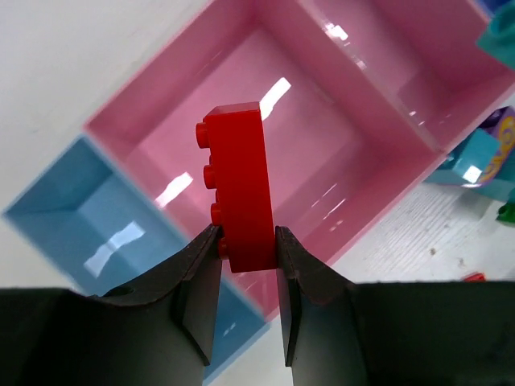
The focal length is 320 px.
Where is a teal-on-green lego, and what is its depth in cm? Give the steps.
Location: (467, 161)
Endpoints: (449, 183), (491, 136)
Size in pixels = √((491 − 449)² + (183 − 136)²) = 63 px
Actual size ≈ 3.9 cm
Distance = focal length × actual size ÷ size in pixels = 320 × 3.9 ÷ 63 = 19.8 cm
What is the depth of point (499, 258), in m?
0.268
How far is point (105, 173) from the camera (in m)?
0.254
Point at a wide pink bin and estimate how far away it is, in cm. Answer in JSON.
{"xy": [371, 88], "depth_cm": 19.5}
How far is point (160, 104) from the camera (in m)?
0.240
